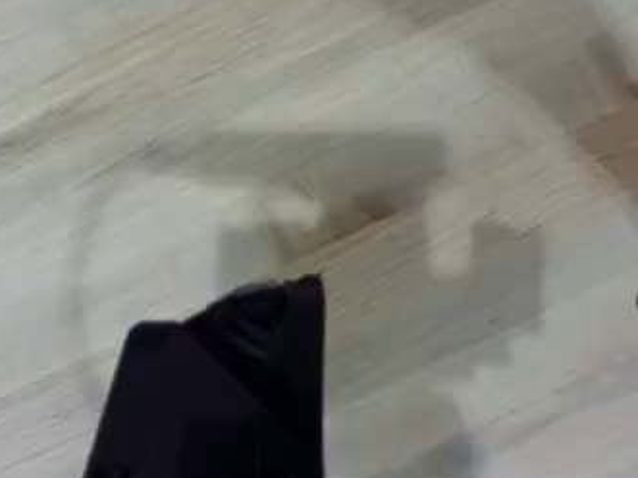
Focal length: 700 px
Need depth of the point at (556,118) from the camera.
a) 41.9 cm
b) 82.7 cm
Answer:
a)
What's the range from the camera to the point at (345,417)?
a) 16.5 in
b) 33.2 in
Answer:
a)
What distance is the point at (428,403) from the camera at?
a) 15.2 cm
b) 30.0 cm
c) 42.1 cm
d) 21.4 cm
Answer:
c)
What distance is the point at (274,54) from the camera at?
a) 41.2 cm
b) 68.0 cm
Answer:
a)
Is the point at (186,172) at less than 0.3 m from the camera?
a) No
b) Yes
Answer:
a)
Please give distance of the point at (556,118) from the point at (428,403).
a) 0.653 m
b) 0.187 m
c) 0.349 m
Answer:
b)
